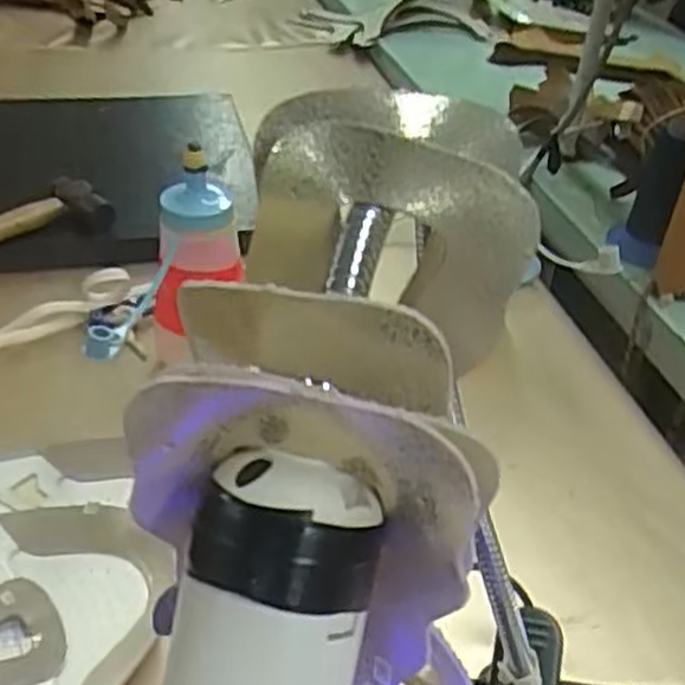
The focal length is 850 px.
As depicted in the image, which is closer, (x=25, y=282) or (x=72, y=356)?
(x=72, y=356)

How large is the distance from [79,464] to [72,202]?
27.1 centimetres

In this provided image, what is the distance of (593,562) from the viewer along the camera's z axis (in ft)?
1.584

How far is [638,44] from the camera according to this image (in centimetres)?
123.8

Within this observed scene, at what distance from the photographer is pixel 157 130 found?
969 millimetres

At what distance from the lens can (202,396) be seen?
154 mm

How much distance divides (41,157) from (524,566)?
2.399ft

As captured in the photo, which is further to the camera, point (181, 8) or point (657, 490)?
point (181, 8)

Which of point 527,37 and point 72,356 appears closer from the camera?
point 72,356

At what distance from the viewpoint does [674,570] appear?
0.485 m

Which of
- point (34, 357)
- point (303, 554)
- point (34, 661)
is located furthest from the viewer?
point (34, 357)

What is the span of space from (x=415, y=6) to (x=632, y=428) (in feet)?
2.590

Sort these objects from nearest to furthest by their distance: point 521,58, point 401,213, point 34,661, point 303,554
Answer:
point 303,554 → point 401,213 → point 34,661 → point 521,58

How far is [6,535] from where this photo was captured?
1.481ft

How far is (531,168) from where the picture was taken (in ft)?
2.687

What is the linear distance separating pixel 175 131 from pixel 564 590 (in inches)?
26.20

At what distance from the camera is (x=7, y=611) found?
1.384 ft

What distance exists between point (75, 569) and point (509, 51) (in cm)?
88.1

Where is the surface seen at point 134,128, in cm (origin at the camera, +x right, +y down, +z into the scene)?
(-22.8, -23.4, 94.9)

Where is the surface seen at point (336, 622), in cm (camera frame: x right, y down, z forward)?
(-0.1, 5.2, 15.5)

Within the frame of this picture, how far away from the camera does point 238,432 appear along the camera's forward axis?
0.162 m

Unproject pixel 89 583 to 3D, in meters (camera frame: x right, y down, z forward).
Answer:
(-0.130, 0.124, 0.437)
